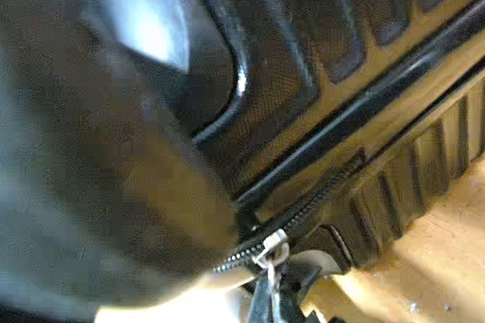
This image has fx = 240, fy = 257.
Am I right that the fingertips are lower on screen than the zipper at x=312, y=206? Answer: yes
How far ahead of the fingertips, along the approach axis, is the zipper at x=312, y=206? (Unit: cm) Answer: 1.2
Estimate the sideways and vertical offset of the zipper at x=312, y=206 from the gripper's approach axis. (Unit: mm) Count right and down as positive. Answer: (+19, -29)
